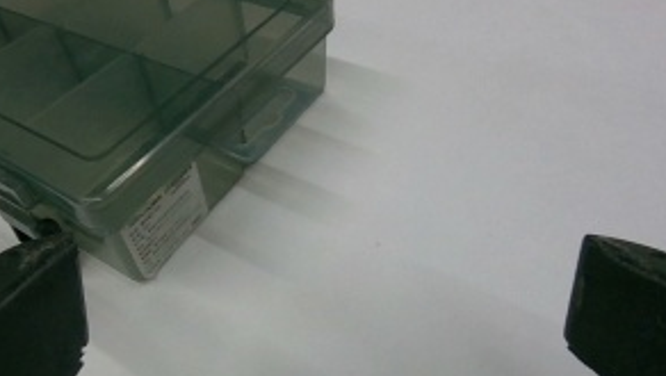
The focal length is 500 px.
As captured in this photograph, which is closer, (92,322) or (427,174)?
(92,322)

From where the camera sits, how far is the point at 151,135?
0.479 feet

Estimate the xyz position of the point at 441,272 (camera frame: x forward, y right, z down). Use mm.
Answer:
(169, 36, 28)

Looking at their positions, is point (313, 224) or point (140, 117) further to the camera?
point (313, 224)

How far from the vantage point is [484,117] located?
222 mm

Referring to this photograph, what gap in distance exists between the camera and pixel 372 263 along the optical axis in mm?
170

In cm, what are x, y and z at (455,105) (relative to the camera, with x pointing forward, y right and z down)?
(22.7, 5.3, -3.6)

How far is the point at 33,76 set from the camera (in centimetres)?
19.6

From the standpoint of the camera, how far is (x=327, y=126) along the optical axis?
0.717 feet

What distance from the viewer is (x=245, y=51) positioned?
0.582 ft

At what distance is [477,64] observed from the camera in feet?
0.81

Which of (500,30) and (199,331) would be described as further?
(500,30)

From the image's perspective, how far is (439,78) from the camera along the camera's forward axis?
0.24 m

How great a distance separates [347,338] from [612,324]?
0.08m

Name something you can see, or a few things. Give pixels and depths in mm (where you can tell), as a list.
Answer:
- small white label [165,217]: 159 mm
- box [80,83]

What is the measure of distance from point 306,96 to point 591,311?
0.515 ft

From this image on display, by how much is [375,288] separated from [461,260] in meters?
0.03

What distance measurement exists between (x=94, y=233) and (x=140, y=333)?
0.04 metres
